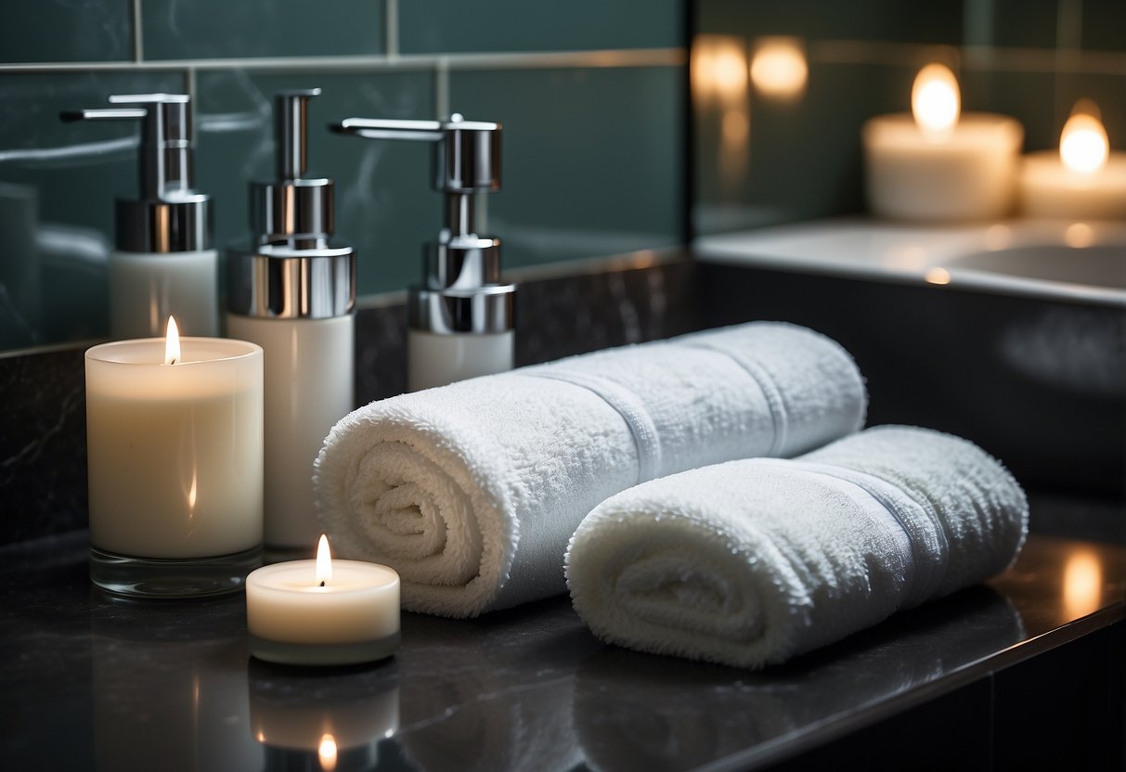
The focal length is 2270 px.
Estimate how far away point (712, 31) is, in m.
1.288
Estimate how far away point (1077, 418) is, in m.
1.133
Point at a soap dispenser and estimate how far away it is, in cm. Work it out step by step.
Pixel: (294, 322)
Edges: (291, 93), (301, 551)
Span in the image = √((301 − 291)² + (551 − 93)²) = 458 px
True span ≈ 19.6 cm
Distance = focal length × true span / span in the image = 2270 × 19.6 / 458 = 97.1 cm
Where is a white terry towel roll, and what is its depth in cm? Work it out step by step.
Pixel: (562, 453)
Edges: (328, 529), (850, 358)
Span in the image = √((850 − 328)² + (529 − 358)²) = 549 px
True span ≈ 22.2 cm
Distance = focal length × true span / span in the image = 2270 × 22.2 / 549 = 91.8 cm
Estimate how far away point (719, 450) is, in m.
0.977
